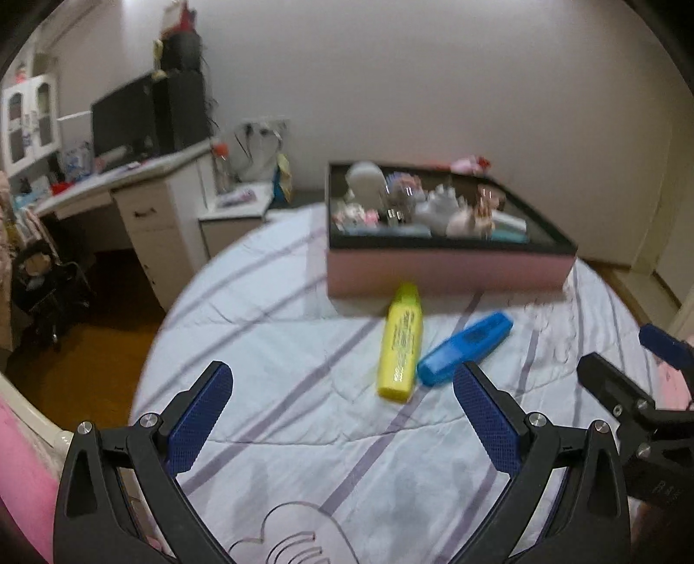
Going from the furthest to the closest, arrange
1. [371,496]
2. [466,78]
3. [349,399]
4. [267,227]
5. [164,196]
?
[466,78] > [164,196] > [267,227] > [349,399] > [371,496]

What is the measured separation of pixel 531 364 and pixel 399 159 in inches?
50.27

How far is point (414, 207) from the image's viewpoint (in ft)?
1.06

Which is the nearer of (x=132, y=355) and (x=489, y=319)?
(x=489, y=319)

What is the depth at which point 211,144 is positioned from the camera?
3.357ft

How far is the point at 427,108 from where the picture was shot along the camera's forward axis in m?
1.05

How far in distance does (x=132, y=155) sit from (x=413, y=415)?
1622 mm

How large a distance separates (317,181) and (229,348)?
1.26 m

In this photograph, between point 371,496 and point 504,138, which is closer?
point 371,496

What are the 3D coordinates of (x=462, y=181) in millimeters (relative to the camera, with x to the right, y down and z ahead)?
(201, -171, 386)

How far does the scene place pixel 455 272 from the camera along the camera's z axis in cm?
21.7

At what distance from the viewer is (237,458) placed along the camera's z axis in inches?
4.64

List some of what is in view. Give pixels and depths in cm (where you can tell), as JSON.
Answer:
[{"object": "striped bedspread", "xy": [303, 434], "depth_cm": 13.4}, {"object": "yellow highlighter", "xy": [401, 342], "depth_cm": 17.5}, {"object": "monitor", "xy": [126, 116]}, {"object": "white desk", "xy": [143, 191], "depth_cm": 74.3}, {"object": "blue highlighter", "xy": [466, 347], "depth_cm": 16.9}, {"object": "wood floor", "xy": [87, 355]}]

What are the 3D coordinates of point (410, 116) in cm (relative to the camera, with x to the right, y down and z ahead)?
(34.1, -82.0, 107.8)

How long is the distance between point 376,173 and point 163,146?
3.406 ft

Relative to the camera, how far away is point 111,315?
1105 millimetres

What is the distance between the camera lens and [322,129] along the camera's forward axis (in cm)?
112.7

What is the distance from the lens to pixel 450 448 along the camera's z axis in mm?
124
